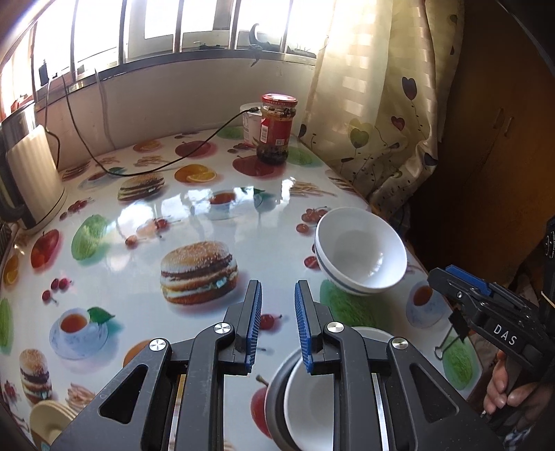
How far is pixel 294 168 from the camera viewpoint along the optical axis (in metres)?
0.414

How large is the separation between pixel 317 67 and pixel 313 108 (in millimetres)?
118

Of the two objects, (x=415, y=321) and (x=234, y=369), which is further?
(x=415, y=321)

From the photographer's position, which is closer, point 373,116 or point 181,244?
point 181,244

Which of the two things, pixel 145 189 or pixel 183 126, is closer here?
pixel 145 189

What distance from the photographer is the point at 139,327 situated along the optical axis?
175mm

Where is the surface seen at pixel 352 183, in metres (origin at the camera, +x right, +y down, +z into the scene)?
(0.204, -0.129, 0.531)

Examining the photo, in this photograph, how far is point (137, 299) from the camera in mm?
196

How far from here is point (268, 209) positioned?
320 mm

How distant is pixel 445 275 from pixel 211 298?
9.09 inches

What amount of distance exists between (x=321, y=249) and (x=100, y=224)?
326 mm

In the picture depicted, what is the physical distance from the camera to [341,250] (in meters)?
0.250

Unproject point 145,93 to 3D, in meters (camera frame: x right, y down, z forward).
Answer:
(-0.316, -0.334, 0.361)

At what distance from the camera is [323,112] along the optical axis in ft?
1.562

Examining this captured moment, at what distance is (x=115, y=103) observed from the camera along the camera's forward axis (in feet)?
1.092

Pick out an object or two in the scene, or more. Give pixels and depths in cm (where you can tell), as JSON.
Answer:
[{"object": "cream kettle", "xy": [33, 177]}, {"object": "white cup", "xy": [251, 121], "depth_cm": 40.7}, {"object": "black cable", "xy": [153, 170]}, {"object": "red-lidded sauce jar", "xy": [275, 128], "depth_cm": 35.4}, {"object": "grey plate", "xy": [275, 396]}, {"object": "white bowl", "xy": [308, 406]}]

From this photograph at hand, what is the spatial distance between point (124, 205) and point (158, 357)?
322mm

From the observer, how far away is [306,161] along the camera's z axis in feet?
1.439
